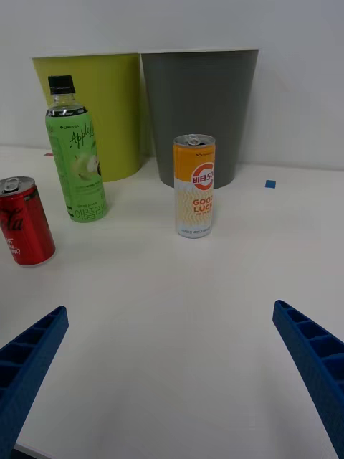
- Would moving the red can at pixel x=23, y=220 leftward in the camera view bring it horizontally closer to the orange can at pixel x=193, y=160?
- No
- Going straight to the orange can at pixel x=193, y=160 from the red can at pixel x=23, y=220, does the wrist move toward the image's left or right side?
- Right
